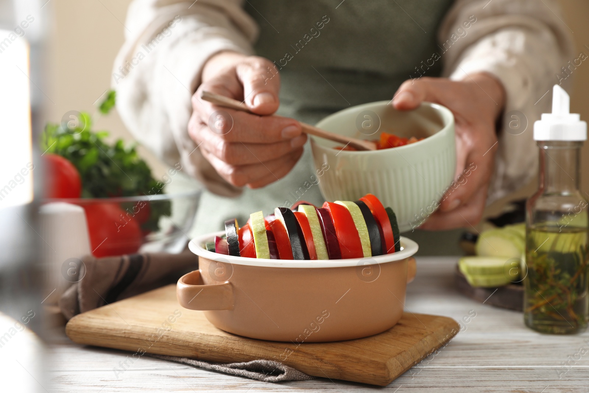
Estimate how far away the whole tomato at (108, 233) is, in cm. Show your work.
Opposite edges: (88, 230), (140, 230)
Physical size ≈ 5.3 cm
Size in pixels = 140 - 88 = 52 px
Focal length ≈ 1210 px
Distance from the camera = focal length × physical size / size in pixels = 1210 × 5.3 / 52 = 123.3 cm
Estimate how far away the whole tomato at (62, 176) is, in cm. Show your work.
Opposite edges: (58, 155), (58, 198)
Physical size ≈ 4.5 cm
Size in pixels = 198 - 155 = 43 px
Distance from the camera = focal length × physical size / size in pixels = 1210 × 4.5 / 43 = 126.6 cm
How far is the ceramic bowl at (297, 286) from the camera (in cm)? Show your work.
Opposite edges: (177, 282), (406, 289)
Physical size ≈ 18.5 cm
Size in pixels = √((406 - 177)² + (289 - 282)²) = 229 px
Distance from the camera = focal length × physical size / size in pixels = 1210 × 18.5 / 229 = 97.8 cm
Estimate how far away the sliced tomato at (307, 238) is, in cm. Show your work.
Opposite edges: (299, 211), (316, 259)
Physical size ≈ 4.1 cm
Size in pixels = √((316 - 299)² + (259 - 211)²) = 51 px
Distance from the camera = focal length × physical size / size in pixels = 1210 × 4.1 / 51 = 97.3 cm
